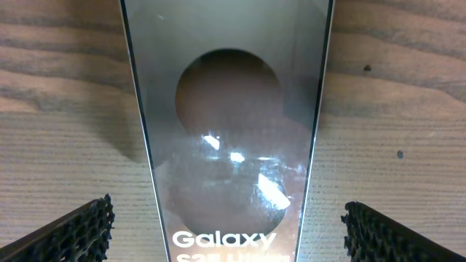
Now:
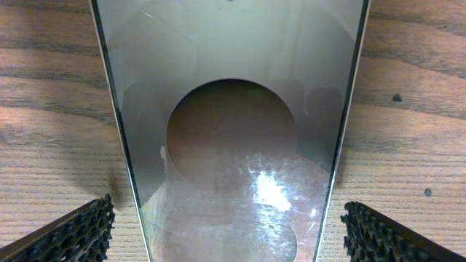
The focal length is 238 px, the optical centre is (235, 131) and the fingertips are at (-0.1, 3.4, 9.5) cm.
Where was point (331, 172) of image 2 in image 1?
[313, 132]
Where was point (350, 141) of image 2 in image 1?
[329, 107]
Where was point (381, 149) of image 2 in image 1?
[357, 114]
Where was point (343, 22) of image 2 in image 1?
[317, 3]
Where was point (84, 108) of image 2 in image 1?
[106, 78]
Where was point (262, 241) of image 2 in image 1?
[257, 195]
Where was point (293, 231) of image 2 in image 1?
[282, 185]
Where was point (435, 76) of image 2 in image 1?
[398, 49]
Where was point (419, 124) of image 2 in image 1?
[388, 92]
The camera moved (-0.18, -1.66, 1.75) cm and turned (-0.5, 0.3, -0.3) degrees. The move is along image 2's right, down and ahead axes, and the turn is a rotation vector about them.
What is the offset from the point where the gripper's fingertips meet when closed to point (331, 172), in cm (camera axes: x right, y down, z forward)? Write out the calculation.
Same point in image 1: (313, 132)
Lens distortion: small
Without the rotation = (313, 132) rotated by (0.5, -0.3, 0.3) degrees = (312, 130)
Disparity in y = 130 - 172 = -42 px
Pixels from centre = 130 - 131 = -1 px
Depth = (focal length * move down - pixels from centre * move ahead) / disparity = (238 * (-1.66) - (-1) * 1.75) / (-42) = (-395.08 - (-1.75)) / (-42) = -393.33 / (-42) = 9.4 cm
Right of the camera = (x - centre x) * depth / focal length = (331 - 235) * 9.4 / 238 = 3.8 cm
Down from the camera = (y - centre y) * depth / focal length = (172 - 131) * 9.4 / 238 = 1.6 cm
Offset = (right, down, depth) - fingertips = (3.8, 1.6, 9.4) - (-0.1, 3.4, 9.5) = (3.9, -1.8, -0.1) cm
Would the fingertips close on that exact spot? maybe
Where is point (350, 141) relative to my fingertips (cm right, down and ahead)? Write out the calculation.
Same point in image 1: (329, 107)
Lens distortion: small
Without the rotation = (329, 107) rotated by (0.5, -0.3, 0.3) degrees = (328, 105)
Disparity in y = 105 - 141 = -36 px
Pixels from centre = 105 - 131 = -26 px
Depth = (focal length * move down - pixels from centre * move ahead) / disparity = (238 * (-1.66) - (-26) * 1.75) / (-36) = (-395.08 - (-45.5)) / (-36) = -349.58 / (-36) = 9.7 cm
Right of the camera = (x - centre x) * depth / focal length = (350 - 235) * 9.7 / 238 = 4.7 cm
Down from the camera = (y - centre y) * depth / focal length = (141 - 131) * 9.7 / 238 = 0.4 cm
Offset = (right, down, depth) - fingertips = (4.7, 0.4, 9.7) - (-0.1, 3.4, 9.5) = (4.8, -3.0, 0.2) cm
Would the fingertips close on that exact spot? no
